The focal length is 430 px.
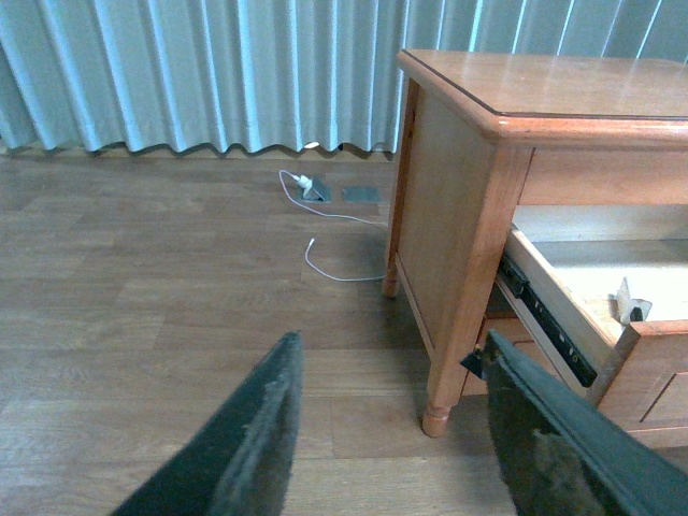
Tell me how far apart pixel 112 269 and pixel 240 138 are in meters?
0.858

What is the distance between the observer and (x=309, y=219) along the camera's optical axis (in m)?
1.309

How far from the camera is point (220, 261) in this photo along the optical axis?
1101 mm

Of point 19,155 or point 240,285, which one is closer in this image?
point 240,285

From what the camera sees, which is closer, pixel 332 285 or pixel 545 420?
pixel 545 420

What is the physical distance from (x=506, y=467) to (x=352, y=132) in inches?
70.16

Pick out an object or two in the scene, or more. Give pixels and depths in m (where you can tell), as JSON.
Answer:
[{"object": "wooden floor", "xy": [162, 281], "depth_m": 1.021}, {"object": "thin white cord", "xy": [337, 215]}]

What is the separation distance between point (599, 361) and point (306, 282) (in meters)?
0.760

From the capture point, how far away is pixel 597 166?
0.418 metres

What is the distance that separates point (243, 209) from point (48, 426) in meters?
0.824

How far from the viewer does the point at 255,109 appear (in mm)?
1634

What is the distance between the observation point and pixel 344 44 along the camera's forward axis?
1.551 meters

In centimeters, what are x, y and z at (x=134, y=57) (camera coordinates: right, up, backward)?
(-73.5, 72.9, -149.7)

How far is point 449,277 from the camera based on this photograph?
54.4cm

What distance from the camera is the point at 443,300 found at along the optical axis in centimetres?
58.1

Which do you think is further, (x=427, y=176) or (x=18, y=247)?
(x=18, y=247)

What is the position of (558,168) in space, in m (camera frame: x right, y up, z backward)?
(0.209, 0.094, -0.414)

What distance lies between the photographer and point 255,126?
167.2cm
